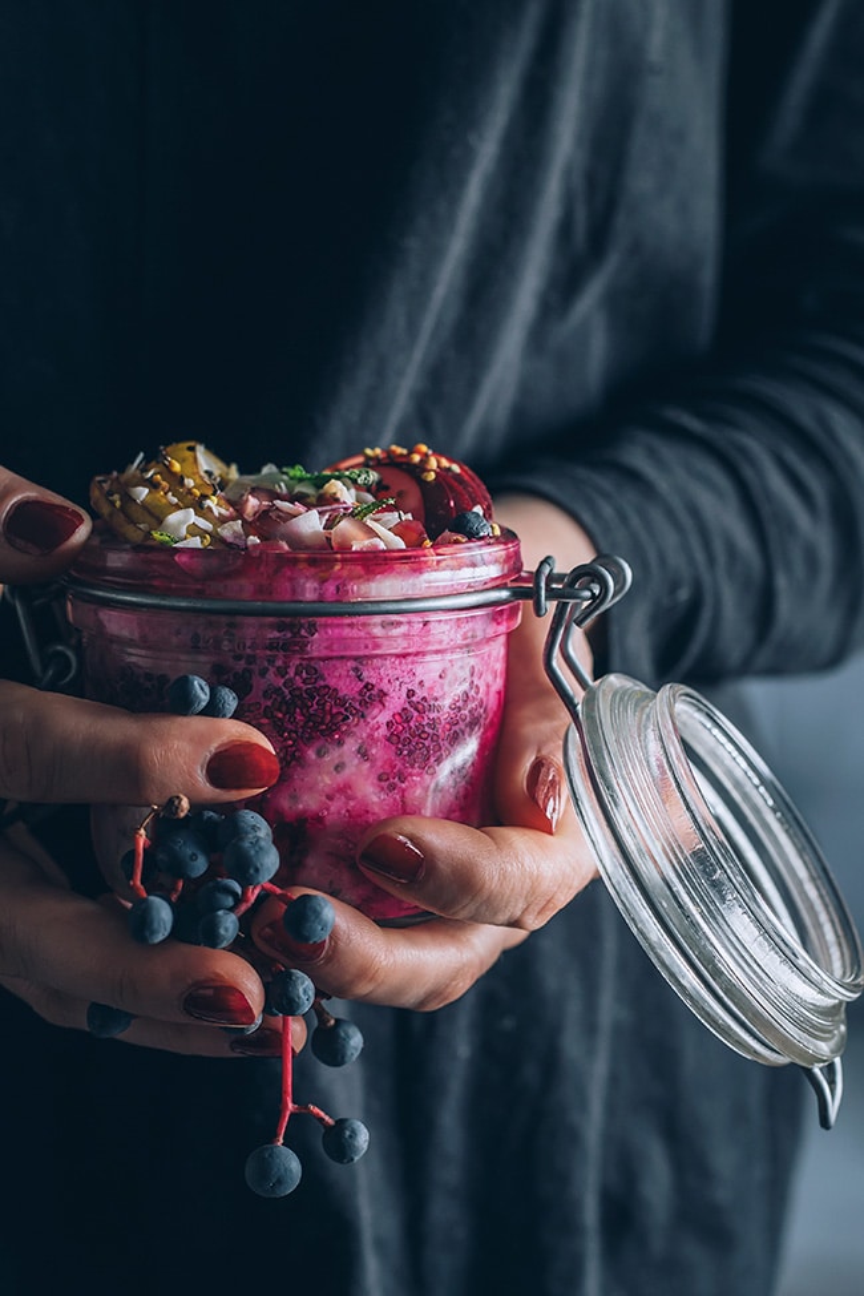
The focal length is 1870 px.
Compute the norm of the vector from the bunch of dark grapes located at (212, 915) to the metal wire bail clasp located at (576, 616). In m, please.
0.094
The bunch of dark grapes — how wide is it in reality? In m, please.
0.048
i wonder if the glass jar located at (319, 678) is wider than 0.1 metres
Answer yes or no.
No
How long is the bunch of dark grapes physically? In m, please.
0.093
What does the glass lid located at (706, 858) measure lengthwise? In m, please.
0.113
